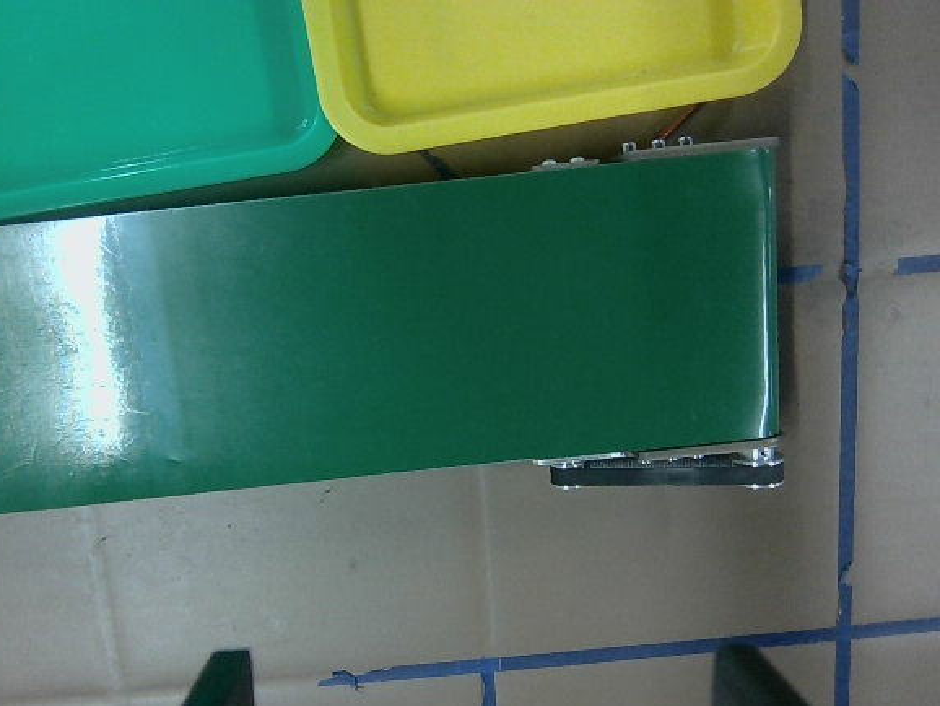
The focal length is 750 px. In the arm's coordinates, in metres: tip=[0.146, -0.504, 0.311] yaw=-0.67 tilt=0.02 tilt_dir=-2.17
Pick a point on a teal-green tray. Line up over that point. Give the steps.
Teal-green tray: pixel (41, 106)
Where the gripper would land: (446, 447)
Offset right in the image ≈ -0.227 m
Offset up in the image ≈ 0.193 m
Image right, in the arm's axes = (cos(yaw), sin(yaw)) = (cos(-0.67), sin(-0.67)) = (0.784, -0.621)
Image up, in the arm's axes = (-sin(yaw), cos(yaw)) = (0.621, 0.784)
Move = offset right × image right + offset up × image up = -0.227 × (0.784, -0.621) + 0.193 × (0.621, 0.784) = (-0.058, 0.292) m
Goal = tip + move = (0.146, -0.504) + (-0.058, 0.292) = (0.088, -0.212) m
Length of the move = √((-0.058)² + 0.292²) = 0.298 m
Lined up before moving (within 0.02 m)? 0.298 ≥ 0.02, so no
